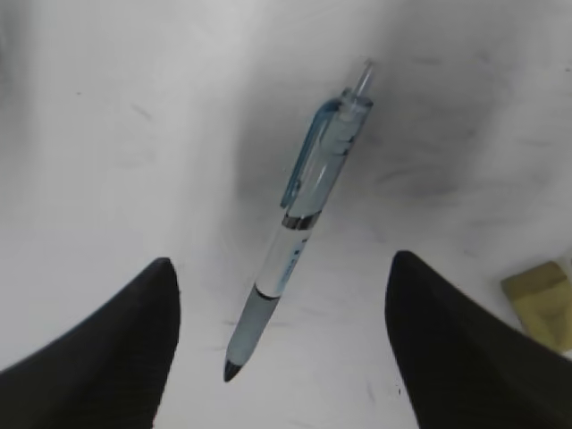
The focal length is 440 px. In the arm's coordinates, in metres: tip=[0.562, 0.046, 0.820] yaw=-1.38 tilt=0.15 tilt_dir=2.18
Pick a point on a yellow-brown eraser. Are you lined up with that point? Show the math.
Yellow-brown eraser: pixel (539, 292)
Going straight down, the gripper lands at: (299, 204)
Offset right in the image: about 0.091 m
Offset up in the image: about -0.027 m
Image right, in the arm's axes = (cos(yaw), sin(yaw)) = (cos(-1.38), sin(-1.38)) = (0.190, -0.982)
Image up, in the arm's axes = (-sin(yaw), cos(yaw)) = (0.982, 0.190)
Move = offset right * image right + offset up * image up = 0.091 * (0.190, -0.982) + (-0.027) * (0.982, 0.190) = (-0.009, -0.094) m
Goal = tip + move = (0.562, 0.046) + (-0.009, -0.094) = (0.553, -0.048) m
Distance to move = sqrt((-0.009)^2 + (-0.094)^2) = 0.094 m
Lined up (within 0.02 m)? 0.094 >= 0.02, so no
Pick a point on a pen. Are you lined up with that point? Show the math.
Pen: pixel (336, 125)
Going straight down, the gripper lands at: (299, 204)
Offset right in the image: about 0.012 m
Offset up in the image: about 0.031 m
Image right, in the arm's axes = (cos(yaw), sin(yaw)) = (cos(-1.38), sin(-1.38)) = (0.190, -0.982)
Image up, in the arm's axes = (-sin(yaw), cos(yaw)) = (0.982, 0.190)
Move = offset right * image right + offset up * image up = 0.012 * (0.190, -0.982) + 0.031 * (0.982, 0.190) = (0.033, -0.006) m
Goal = tip + move = (0.562, 0.046) + (0.033, -0.006) = (0.595, 0.040) m
Distance to move = sqrt(0.033^2 + (-0.006)^2) = 0.034 m
Lined up (within 0.02 m)? 0.034 >= 0.02, so no
